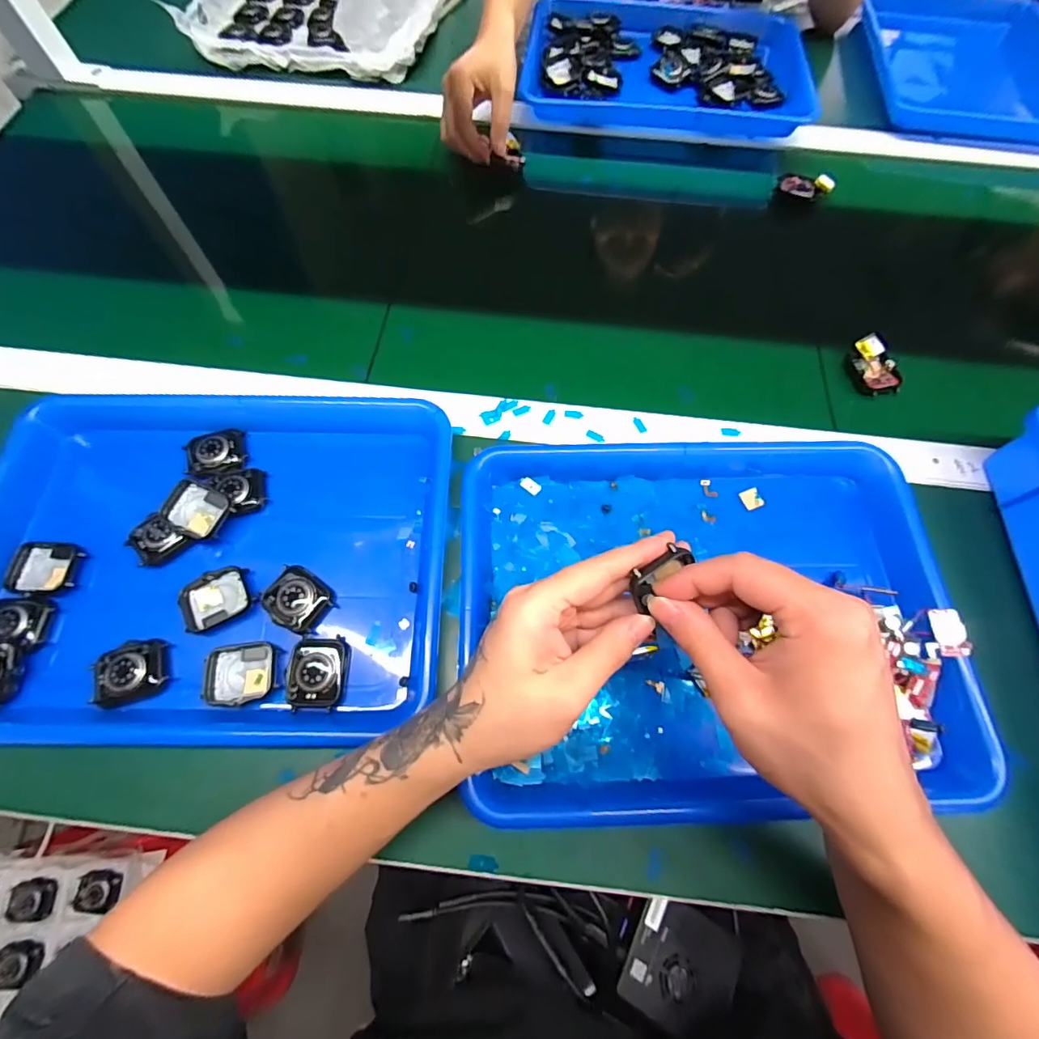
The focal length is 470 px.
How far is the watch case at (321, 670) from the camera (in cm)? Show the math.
Opposite edges: (317, 638), (317, 709)
True span: about 4.7 cm
Span in pixels = 709 - 638 = 71 px
Distance = focal length * true span / span in pixels = 470 * 4.7 / 71 = 31.1 cm
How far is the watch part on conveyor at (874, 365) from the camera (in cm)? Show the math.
Opposite edges: (858, 339), (886, 394)
True span: about 5.5 cm
Span in pixels = sqrt((886 - 858)^2 + (394 - 339)^2) = 62 px
Distance = focal length * true span / span in pixels = 470 * 5.5 / 62 = 41.7 cm
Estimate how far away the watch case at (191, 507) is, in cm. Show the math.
Opposite edges: (171, 493), (221, 525)
True span: about 4.4 cm
Span in pixels = sqrt((221 - 171)^2 + (525 - 493)^2) = 59 px
Distance = focal length * true span / span in pixels = 470 * 4.4 / 59 = 35.1 cm
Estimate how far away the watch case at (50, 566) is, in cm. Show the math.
Opposite edges: (8, 569), (78, 569)
True span: about 5.0 cm
Span in pixels = 78 - 8 = 70 px
Distance = focal length * true span / span in pixels = 470 * 5.0 / 70 = 33.6 cm
